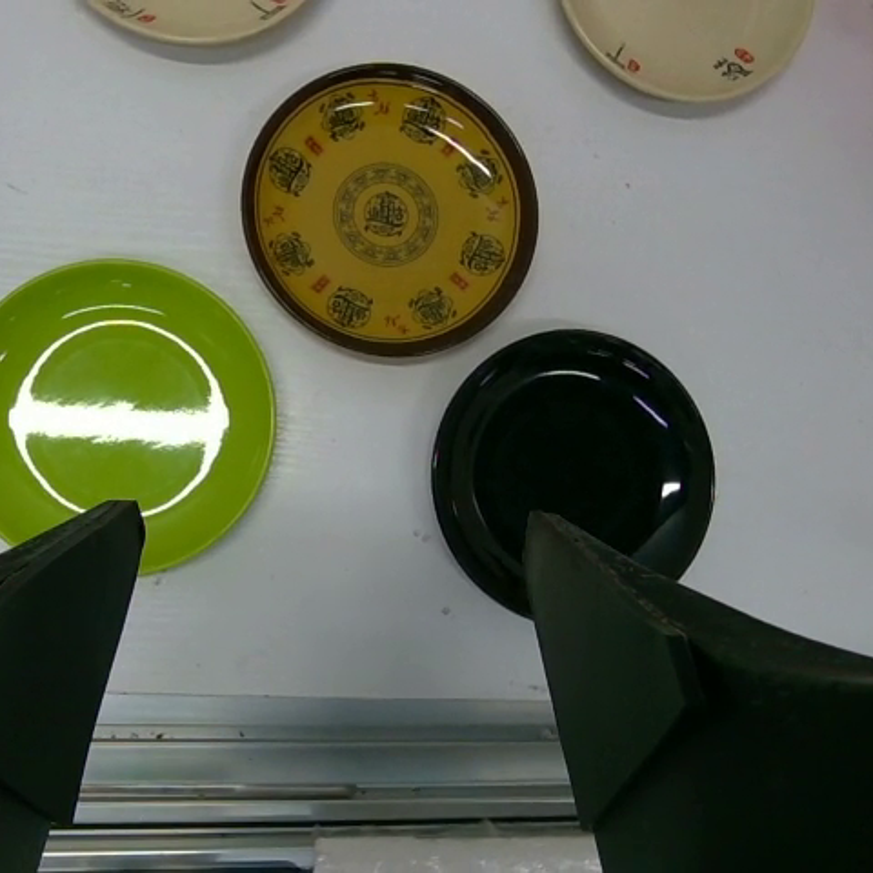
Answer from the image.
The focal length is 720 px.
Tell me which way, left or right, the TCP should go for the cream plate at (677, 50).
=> Right
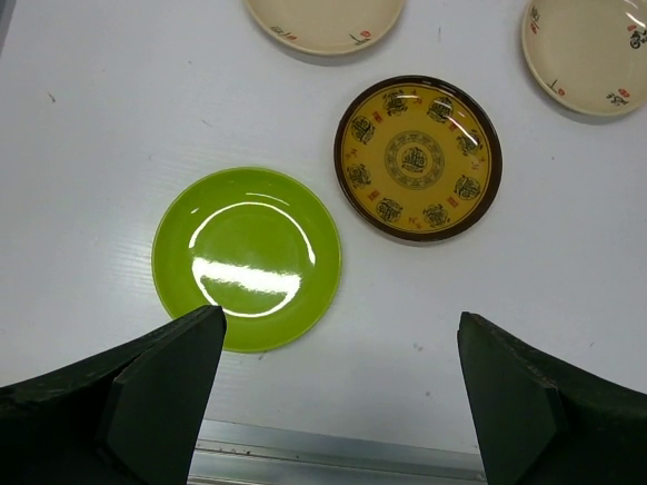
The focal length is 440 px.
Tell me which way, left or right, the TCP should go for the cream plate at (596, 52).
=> Right
